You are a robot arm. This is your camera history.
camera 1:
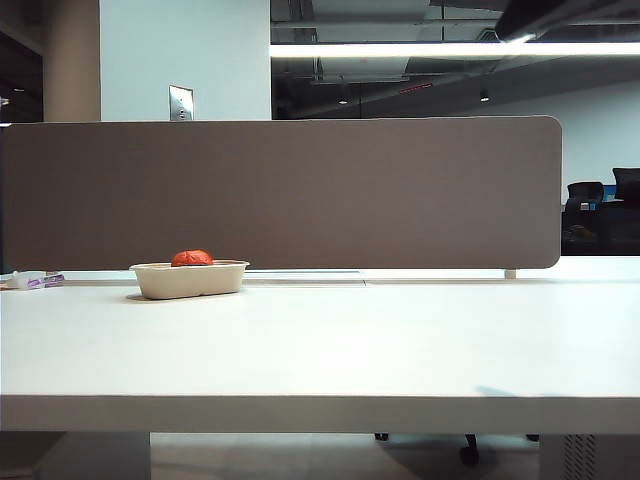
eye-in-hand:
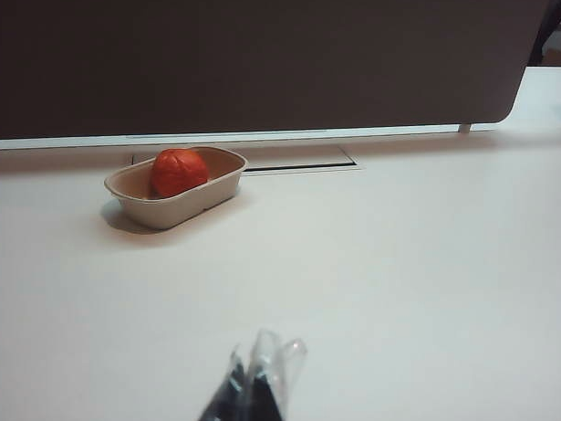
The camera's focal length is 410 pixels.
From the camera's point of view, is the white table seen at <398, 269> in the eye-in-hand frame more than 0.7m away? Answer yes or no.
no
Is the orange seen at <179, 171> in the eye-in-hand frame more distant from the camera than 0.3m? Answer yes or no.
yes
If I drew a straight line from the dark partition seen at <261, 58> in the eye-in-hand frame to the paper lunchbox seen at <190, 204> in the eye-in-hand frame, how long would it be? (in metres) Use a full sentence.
The actual distance between the dark partition seen at <261, 58> in the eye-in-hand frame and the paper lunchbox seen at <190, 204> in the eye-in-hand frame is close to 0.320m.
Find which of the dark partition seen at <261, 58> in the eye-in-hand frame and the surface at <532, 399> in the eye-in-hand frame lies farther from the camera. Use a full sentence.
Comparing the dark partition seen at <261, 58> in the eye-in-hand frame with the surface at <532, 399> in the eye-in-hand frame, the object at greater depth is the dark partition seen at <261, 58> in the eye-in-hand frame.
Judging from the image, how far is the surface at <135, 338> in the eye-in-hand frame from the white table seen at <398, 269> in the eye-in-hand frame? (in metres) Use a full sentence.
The segment joining the surface at <135, 338> in the eye-in-hand frame and the white table seen at <398, 269> in the eye-in-hand frame has a length of 0.281m.
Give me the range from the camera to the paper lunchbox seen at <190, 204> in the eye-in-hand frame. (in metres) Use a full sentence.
The estimated depth of the paper lunchbox seen at <190, 204> in the eye-in-hand frame from the camera is 0.517m.
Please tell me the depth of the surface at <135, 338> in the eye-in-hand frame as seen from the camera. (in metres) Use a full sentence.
By my estimate, the surface at <135, 338> in the eye-in-hand frame is 0.360m from the camera.
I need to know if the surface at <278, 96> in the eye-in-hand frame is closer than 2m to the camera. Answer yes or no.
yes
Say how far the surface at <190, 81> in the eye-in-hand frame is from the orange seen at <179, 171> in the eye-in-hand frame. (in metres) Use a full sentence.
Between the surface at <190, 81> in the eye-in-hand frame and the orange seen at <179, 171> in the eye-in-hand frame, the distance is 0.237m.
